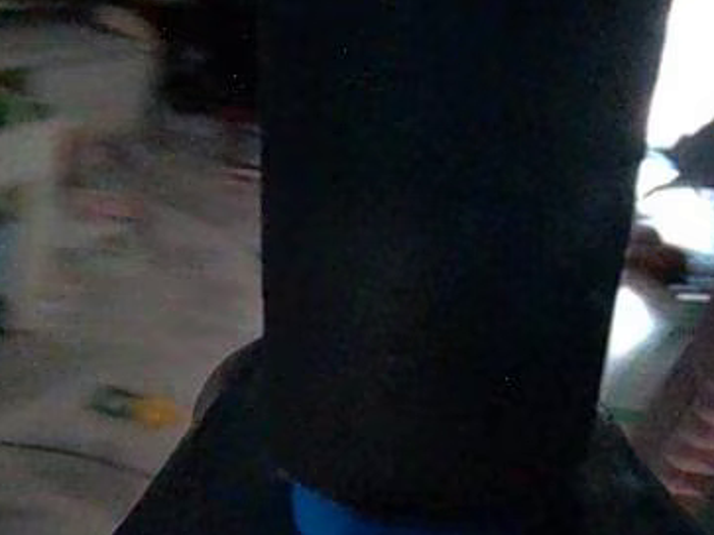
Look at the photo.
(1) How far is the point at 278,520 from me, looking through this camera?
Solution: 58 millimeters
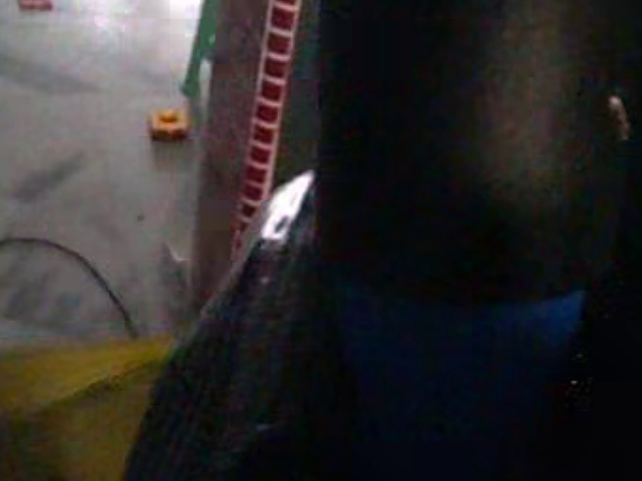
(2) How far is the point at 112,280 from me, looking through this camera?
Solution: 1173 millimeters
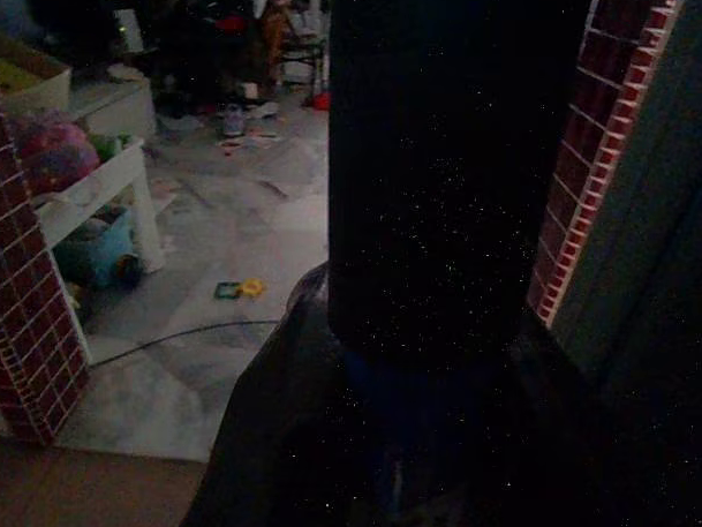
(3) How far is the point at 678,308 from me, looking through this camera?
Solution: 636 millimeters
